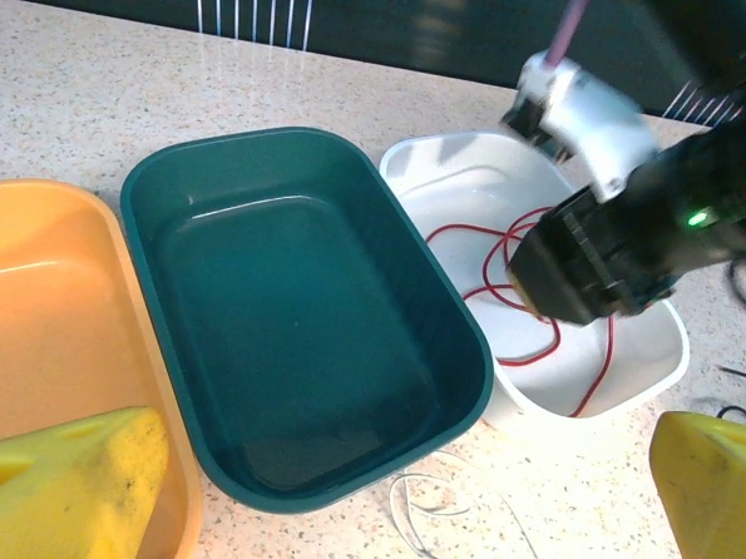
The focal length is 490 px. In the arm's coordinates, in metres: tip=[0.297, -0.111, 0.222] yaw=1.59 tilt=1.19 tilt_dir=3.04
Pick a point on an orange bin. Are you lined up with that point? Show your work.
Orange bin: at (63, 320)
Going straight down, the gripper lands: below the image
Gap right in the image ≈ -0.159 m
Gap up in the image ≈ 0.124 m
Image right, in the arm's axes = (cos(yaw), sin(yaw)) = (cos(1.59), sin(1.59)) = (-0.019, 1.000)
Image up, in the arm's axes = (-sin(yaw), cos(yaw)) = (-1.000, -0.019)
Move = gap right · image right + gap up · image up = -0.159 · (-0.019, 1.000) + 0.124 · (-1.000, -0.019) = (-0.121, -0.161) m
Goal = tip + move = (0.297, -0.111) + (-0.121, -0.161) = (0.176, -0.272) m
Length of the move = √((-0.121)² + (-0.161)²) = 0.201 m
Lined up (within 0.02 m)? 0.201 ≥ 0.02, so no
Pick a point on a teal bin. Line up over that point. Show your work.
Teal bin: at (302, 320)
Going straight down, the gripper lands: below the image
Gap right in the image ≈ -0.016 m
Gap up in the image ≈ 0.148 m
Image right, in the arm's axes = (cos(yaw), sin(yaw)) = (cos(1.59), sin(1.59)) = (-0.019, 1.000)
Image up, in the arm's axes = (-sin(yaw), cos(yaw)) = (-1.000, -0.019)
Move = gap right · image right + gap up · image up = -0.016 · (-0.019, 1.000) + 0.148 · (-1.000, -0.019) = (-0.148, -0.019) m
Goal = tip + move = (0.297, -0.111) + (-0.148, -0.019) = (0.149, -0.130) m
Length of the move = √((-0.148)² + (-0.019)²) = 0.149 m
Lined up already (within 0.02 m)? 0.149 ≥ 0.02, so no
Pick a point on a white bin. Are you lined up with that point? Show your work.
White bin: at (458, 178)
Going straight down, the gripper lands: below the image
Gap right in the image ≈ 0.098 m
Gap up in the image ≈ 0.309 m
Image right, in the arm's axes = (cos(yaw), sin(yaw)) = (cos(1.59), sin(1.59)) = (-0.019, 1.000)
Image up, in the arm's axes = (-sin(yaw), cos(yaw)) = (-1.000, -0.019)
Move = gap right · image right + gap up · image up = 0.098 · (-0.019, 1.000) + 0.309 · (-1.000, -0.019) = (-0.311, 0.092) m
Goal = tip + move = (0.297, -0.111) + (-0.311, 0.092) = (-0.014, -0.019) m
Length of the move = √((-0.311)² + 0.092²) = 0.324 m
Lined up (within 0.02 m)? 0.324 ≥ 0.02, so no
